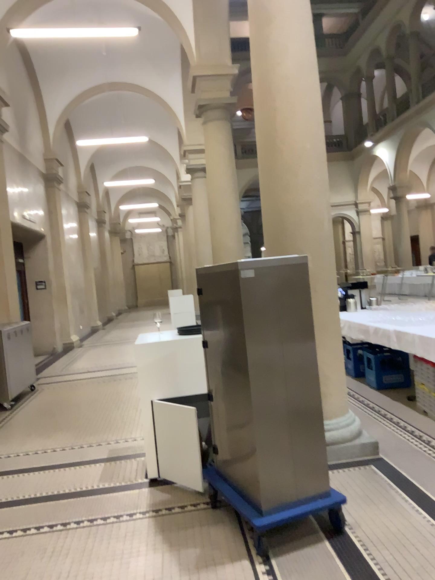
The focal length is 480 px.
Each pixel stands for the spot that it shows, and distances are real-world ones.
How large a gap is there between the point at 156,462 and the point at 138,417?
1.52 meters

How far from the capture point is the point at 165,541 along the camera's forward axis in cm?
261

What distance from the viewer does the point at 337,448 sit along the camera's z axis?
348 cm

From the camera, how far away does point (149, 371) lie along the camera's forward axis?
3410 mm

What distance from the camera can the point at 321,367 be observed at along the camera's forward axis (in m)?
3.55

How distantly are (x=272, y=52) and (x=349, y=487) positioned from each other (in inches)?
122

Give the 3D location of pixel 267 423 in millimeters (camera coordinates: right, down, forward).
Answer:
(251, 693, 2449)

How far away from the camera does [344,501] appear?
9.35ft

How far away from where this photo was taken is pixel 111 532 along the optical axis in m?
2.77

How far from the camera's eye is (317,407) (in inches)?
102

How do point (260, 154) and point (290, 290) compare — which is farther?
point (260, 154)

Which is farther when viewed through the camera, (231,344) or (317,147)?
(317,147)

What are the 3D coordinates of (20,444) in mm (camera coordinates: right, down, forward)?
(-1929, 1518, 4660)

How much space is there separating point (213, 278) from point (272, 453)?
38.7 inches

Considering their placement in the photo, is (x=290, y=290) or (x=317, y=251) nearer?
(x=290, y=290)

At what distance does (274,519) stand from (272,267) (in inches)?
50.1

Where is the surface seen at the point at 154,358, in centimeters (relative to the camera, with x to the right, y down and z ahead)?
(-46, 49, 340)

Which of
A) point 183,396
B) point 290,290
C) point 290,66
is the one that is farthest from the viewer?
point 290,66

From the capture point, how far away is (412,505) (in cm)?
278

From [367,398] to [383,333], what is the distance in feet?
2.22

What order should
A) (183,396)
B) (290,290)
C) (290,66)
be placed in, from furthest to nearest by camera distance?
(290,66)
(183,396)
(290,290)

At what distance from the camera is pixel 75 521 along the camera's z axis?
294 centimetres

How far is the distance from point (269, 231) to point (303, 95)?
3.37ft
